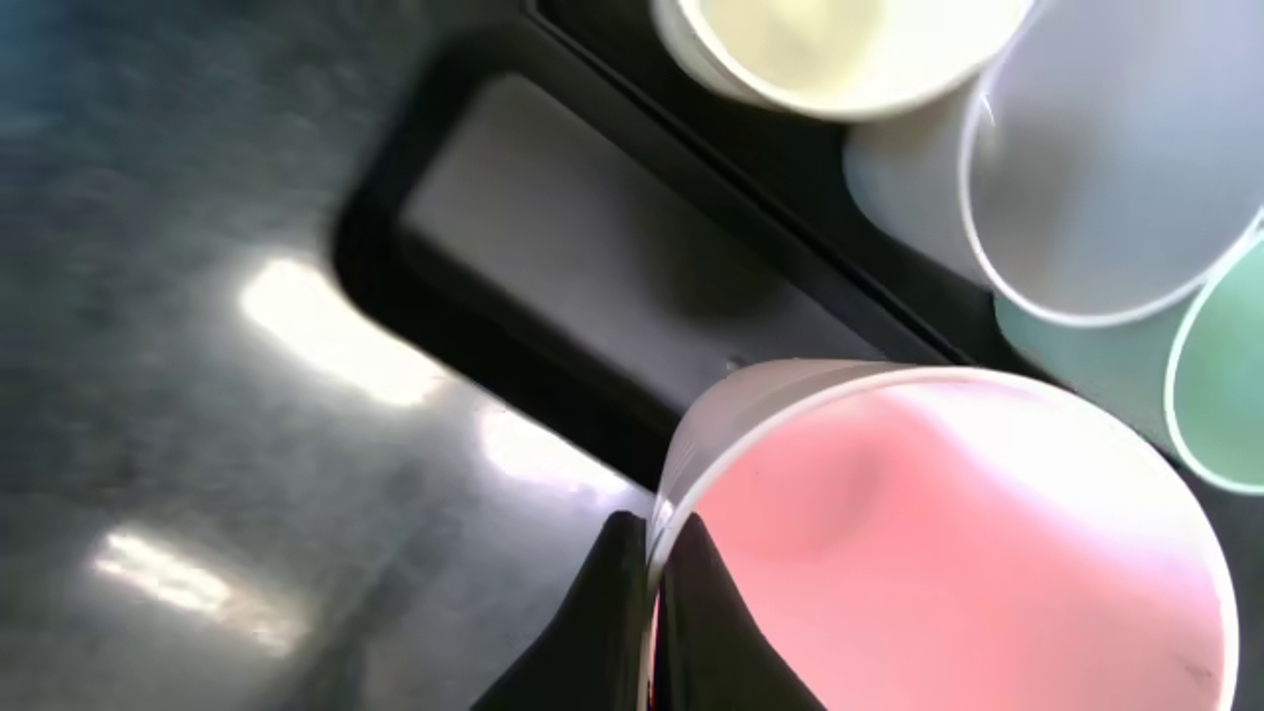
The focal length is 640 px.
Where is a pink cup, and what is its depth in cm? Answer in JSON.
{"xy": [962, 536], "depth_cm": 11.8}
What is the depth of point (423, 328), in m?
0.21
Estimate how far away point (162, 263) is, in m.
0.20
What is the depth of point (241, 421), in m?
0.22
